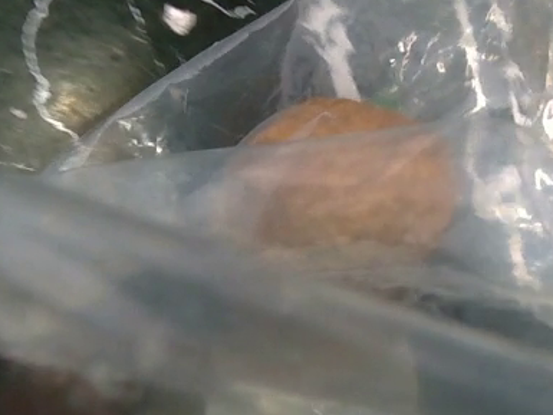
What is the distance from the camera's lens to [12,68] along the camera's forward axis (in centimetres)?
13.9

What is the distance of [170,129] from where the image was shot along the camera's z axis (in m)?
0.143

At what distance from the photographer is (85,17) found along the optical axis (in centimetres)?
13.6

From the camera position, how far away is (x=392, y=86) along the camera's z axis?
14.4 centimetres

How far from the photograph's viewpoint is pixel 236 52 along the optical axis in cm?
14.0

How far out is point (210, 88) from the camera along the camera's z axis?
0.142 metres

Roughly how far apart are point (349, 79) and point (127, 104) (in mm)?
57

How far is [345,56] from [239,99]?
0.030 m

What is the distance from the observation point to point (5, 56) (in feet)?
0.452

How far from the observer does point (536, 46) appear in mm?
140

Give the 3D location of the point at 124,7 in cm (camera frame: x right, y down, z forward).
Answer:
(-3.6, -4.8, 13.5)

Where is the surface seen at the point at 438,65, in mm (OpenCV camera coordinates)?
(43, -37, 142)

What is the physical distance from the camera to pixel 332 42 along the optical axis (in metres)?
0.141

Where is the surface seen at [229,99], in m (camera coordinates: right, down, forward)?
(-0.012, -0.028, 0.143)

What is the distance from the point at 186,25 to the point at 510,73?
8.5 centimetres
